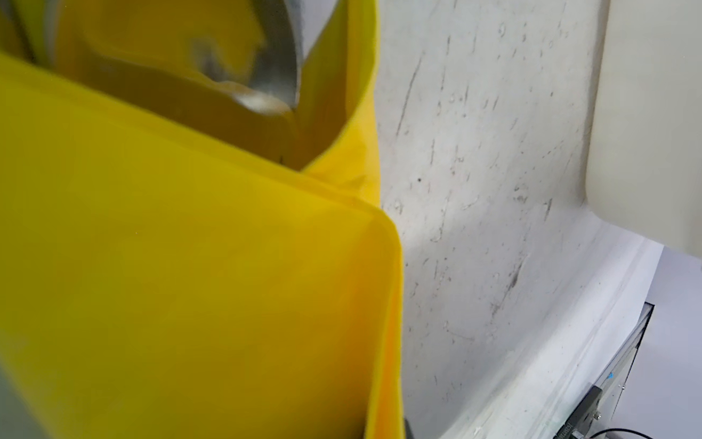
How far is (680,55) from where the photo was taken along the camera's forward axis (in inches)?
5.03

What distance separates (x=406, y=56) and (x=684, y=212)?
150mm

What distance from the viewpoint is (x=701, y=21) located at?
0.389 feet

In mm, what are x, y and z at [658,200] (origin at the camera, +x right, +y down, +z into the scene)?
(145, -8, 154)

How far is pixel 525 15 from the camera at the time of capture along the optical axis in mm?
118

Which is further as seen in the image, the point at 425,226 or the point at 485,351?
the point at 485,351

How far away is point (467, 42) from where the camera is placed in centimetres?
10.5

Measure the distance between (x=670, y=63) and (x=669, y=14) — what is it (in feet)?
0.06

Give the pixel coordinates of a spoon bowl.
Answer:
(262,30)

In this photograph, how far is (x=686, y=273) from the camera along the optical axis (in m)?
0.47

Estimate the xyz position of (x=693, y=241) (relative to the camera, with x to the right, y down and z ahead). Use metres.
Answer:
(0.158, 0.010, 0.149)

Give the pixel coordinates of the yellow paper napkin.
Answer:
(163, 278)

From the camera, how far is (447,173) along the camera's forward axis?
11.7 centimetres

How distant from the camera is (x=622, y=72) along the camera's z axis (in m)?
0.15

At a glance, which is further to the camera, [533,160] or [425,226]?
[533,160]

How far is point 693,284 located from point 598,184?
18.95 inches

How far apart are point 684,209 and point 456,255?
11.1 cm

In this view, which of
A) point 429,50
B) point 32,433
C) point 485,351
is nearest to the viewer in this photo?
point 32,433

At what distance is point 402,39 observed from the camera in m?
0.09
